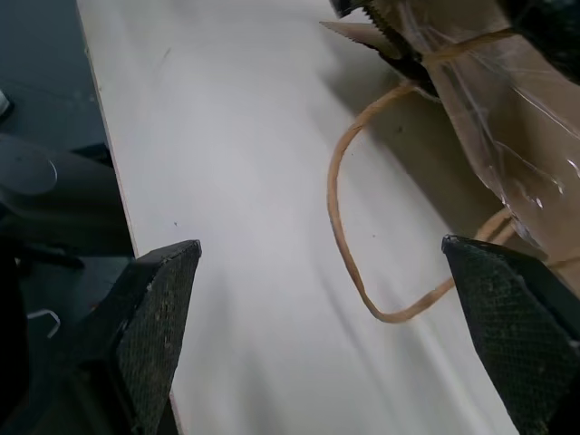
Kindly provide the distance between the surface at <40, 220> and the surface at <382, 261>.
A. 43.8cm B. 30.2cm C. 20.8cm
B.
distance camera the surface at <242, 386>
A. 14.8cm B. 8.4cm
A.
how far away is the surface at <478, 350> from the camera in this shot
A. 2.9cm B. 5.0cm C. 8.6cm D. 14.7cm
C.
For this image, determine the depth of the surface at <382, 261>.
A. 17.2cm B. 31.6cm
A.
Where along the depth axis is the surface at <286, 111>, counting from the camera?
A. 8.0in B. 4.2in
A.
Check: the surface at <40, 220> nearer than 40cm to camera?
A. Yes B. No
A.
